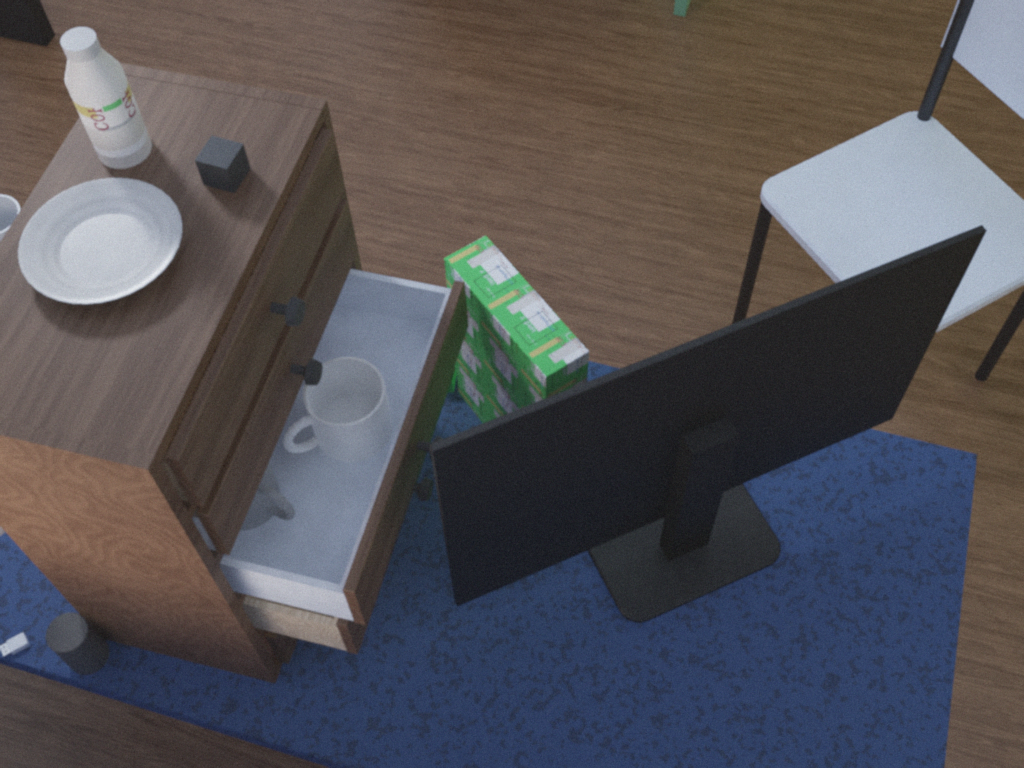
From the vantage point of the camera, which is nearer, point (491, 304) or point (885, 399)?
point (491, 304)

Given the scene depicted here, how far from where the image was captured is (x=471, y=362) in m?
1.45

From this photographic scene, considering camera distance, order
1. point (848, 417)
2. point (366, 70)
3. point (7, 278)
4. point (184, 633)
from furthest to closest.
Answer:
point (366, 70), point (848, 417), point (184, 633), point (7, 278)

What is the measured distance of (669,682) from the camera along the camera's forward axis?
1.36 m

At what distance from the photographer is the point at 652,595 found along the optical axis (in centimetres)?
140.4

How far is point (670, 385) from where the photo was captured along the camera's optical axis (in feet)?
3.65

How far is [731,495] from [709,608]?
0.15 meters

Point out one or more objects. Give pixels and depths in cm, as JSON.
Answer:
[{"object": "mug", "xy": [343, 404], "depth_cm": 130.2}, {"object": "cylinder", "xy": [77, 643], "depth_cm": 131.2}]

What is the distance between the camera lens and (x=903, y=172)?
2.27 m

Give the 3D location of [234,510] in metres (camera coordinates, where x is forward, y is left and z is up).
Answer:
(1.089, 0.259, -0.118)

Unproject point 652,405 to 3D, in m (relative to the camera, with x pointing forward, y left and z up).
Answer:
(1.130, -0.136, -0.021)

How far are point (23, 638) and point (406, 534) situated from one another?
18.53 inches

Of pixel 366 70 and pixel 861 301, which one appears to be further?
pixel 366 70

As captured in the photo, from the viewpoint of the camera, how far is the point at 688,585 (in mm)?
1410

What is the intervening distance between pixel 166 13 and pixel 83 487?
2594 millimetres

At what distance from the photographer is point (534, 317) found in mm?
1282

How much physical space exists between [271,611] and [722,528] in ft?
1.86

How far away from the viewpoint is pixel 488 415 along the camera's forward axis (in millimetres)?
1505
